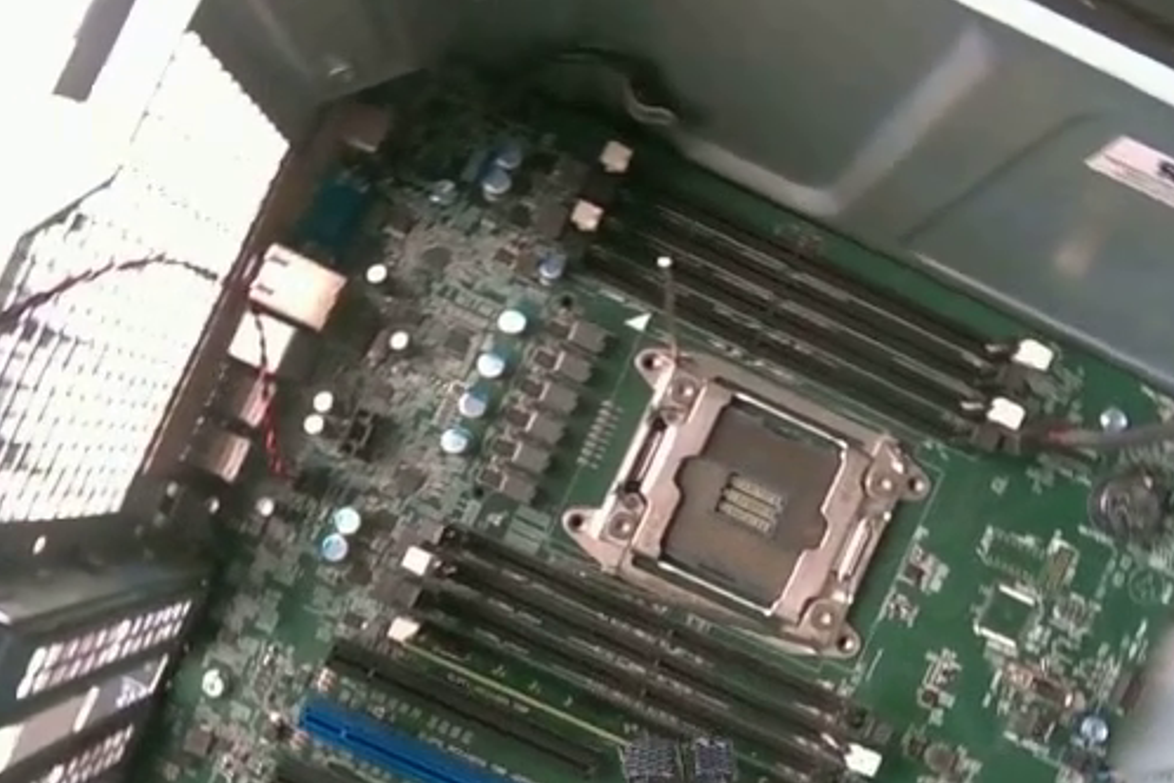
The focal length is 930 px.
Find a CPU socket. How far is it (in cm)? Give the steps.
Location: (753, 501)
Edge pixels: (629, 450), (870, 558)
Apparent size = √((870 − 629)² + (558 − 450)²) = 264 px
Actual size ≈ 8.4 cm
Distance from the camera = focal length × actual size / apparent size = 930 × 8.4 / 264 = 29.6 cm
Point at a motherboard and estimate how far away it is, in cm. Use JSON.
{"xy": [654, 461], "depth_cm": 29.3}
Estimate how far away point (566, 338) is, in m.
0.30
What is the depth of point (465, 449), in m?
0.29
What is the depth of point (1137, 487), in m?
0.30
